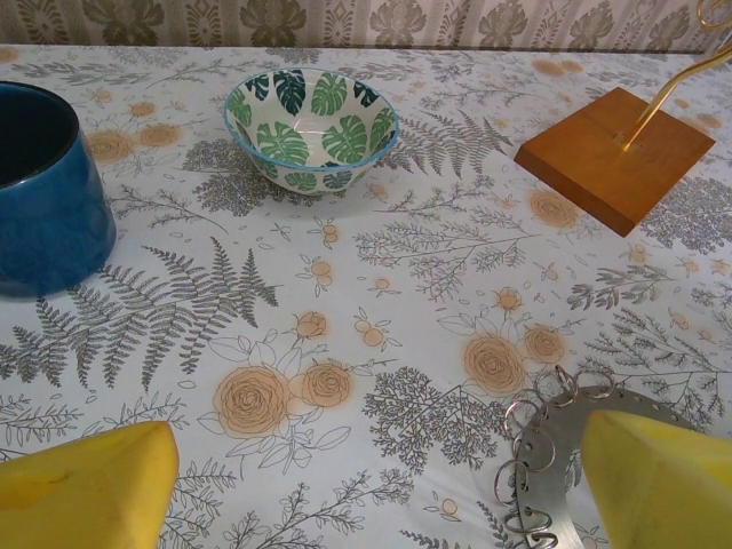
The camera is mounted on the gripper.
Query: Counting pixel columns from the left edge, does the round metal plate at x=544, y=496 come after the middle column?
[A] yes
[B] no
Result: [A] yes
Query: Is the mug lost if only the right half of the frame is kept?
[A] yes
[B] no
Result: [A] yes
